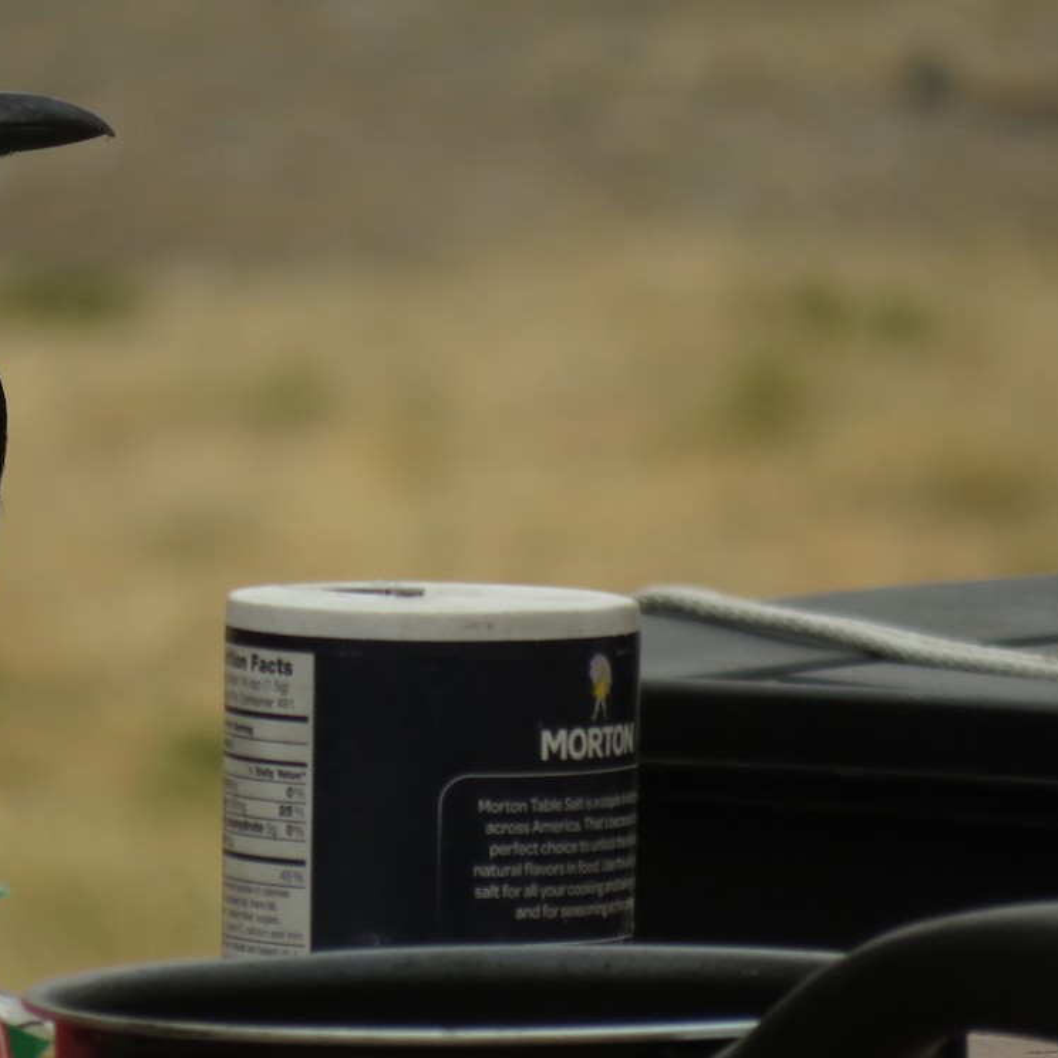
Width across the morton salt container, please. Around 0.08 metres.
